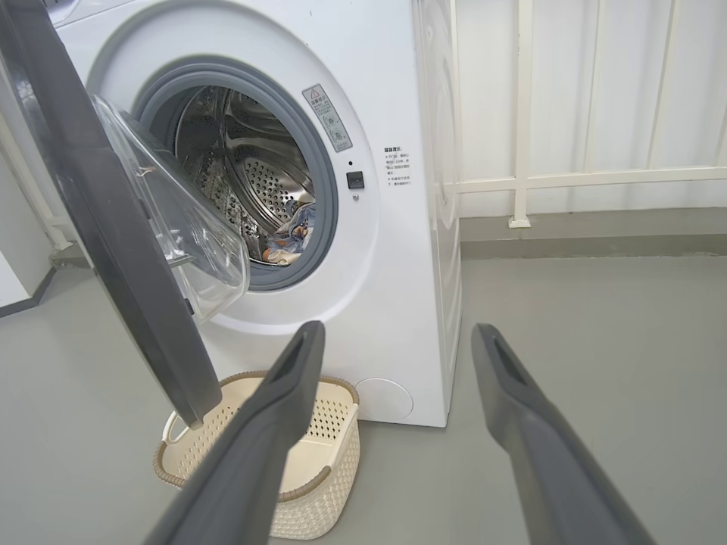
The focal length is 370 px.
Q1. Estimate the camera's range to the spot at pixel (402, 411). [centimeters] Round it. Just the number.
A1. 63

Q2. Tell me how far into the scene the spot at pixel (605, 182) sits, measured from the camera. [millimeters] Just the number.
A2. 1109

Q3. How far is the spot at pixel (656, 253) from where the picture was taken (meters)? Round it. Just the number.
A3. 1.09

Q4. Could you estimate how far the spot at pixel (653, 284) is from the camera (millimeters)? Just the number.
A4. 952

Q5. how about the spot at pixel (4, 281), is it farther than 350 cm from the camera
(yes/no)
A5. no

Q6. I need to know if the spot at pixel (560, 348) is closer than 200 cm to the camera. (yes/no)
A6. yes

